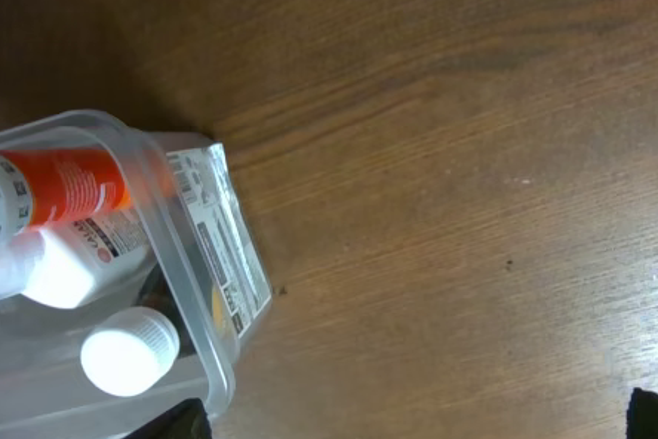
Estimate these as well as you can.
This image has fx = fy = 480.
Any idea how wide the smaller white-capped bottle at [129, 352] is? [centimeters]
roughly 3.6 centimeters
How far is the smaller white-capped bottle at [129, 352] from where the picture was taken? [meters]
0.177 meters or so.
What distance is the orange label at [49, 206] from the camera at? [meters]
Depth: 0.156 meters.
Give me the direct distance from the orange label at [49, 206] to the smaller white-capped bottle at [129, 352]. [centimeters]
Around 5.8 centimeters, point to point.
